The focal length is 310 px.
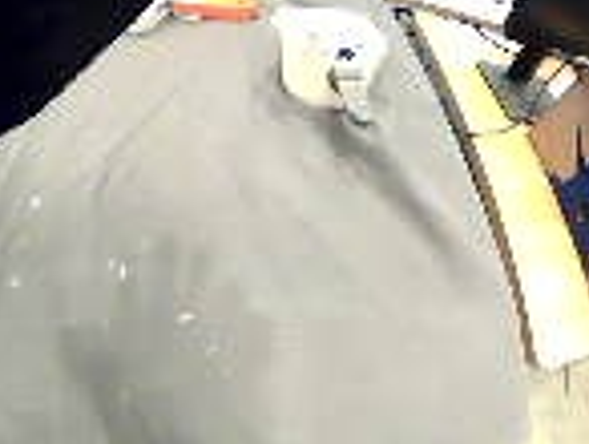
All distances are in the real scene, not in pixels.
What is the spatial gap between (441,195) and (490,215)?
0.475 ft

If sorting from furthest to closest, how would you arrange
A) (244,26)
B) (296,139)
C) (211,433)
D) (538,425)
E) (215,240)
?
(538,425) > (244,26) > (296,139) > (215,240) > (211,433)

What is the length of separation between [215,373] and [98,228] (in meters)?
0.18

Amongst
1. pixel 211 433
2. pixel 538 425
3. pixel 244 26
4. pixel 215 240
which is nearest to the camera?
pixel 211 433

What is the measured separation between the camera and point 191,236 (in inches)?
11.27

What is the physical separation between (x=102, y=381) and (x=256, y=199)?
0.22m

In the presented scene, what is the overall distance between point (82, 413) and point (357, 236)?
304 mm

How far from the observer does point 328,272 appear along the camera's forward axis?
29.0cm

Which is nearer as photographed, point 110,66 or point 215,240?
point 215,240

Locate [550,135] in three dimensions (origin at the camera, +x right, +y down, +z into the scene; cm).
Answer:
(44.1, -15.9, 42.9)

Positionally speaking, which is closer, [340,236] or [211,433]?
[211,433]

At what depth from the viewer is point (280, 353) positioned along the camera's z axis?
0.827ft

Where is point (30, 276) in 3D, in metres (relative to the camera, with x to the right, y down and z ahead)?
(-0.258, 0.048, 0.244)

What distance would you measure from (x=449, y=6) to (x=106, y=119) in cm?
82.6

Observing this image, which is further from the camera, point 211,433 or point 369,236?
point 369,236

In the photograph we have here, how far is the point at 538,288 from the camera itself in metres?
0.35

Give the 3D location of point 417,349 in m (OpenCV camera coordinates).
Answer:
(0.117, 0.120, 0.268)

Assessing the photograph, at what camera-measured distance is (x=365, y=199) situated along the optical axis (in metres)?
0.33

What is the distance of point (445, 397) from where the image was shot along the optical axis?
9.81 inches

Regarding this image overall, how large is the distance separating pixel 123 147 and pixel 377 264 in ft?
0.98

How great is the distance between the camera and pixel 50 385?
0.21 m

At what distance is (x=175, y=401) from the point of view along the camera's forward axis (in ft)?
0.73

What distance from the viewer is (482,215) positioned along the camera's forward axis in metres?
0.34
